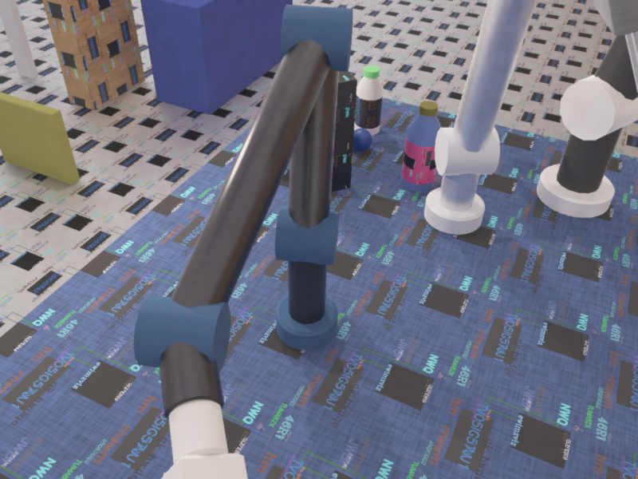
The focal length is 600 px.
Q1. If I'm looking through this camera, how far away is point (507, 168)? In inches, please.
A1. 43.8 inches

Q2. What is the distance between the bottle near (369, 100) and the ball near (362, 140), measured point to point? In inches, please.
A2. 3.4 inches

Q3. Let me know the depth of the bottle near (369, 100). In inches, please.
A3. 45.1 inches

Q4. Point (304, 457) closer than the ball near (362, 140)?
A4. yes

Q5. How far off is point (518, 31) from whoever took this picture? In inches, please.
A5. 28.5 inches

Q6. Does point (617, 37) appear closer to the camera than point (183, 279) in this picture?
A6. no

